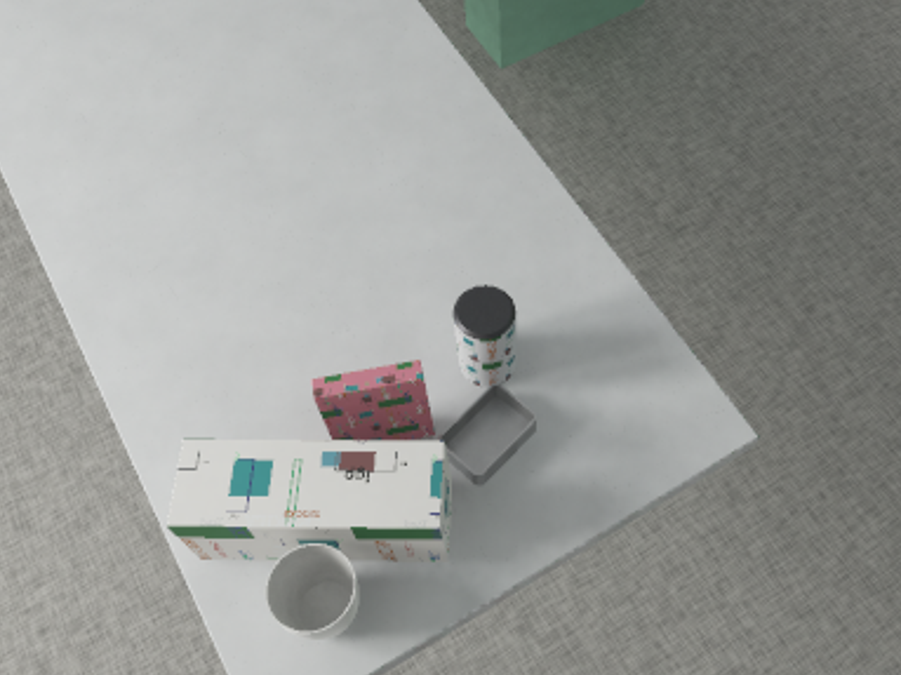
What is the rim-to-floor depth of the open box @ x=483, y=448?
2.9 centimeters
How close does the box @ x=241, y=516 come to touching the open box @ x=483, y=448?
1.4 centimeters
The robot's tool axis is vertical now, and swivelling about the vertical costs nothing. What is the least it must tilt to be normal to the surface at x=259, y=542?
90°
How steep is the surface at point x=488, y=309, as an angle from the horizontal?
0°
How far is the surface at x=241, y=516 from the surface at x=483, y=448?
27.4 centimeters
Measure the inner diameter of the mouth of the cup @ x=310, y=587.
8.1 centimeters
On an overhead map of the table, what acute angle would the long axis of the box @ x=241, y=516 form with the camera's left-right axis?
3°
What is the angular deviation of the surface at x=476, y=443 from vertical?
90°
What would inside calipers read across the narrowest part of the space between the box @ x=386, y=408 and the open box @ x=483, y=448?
1.4 centimeters
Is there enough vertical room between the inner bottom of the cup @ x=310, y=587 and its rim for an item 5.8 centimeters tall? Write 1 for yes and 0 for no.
1
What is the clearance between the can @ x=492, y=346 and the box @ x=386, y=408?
6.0 centimeters
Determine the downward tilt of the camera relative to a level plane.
61°
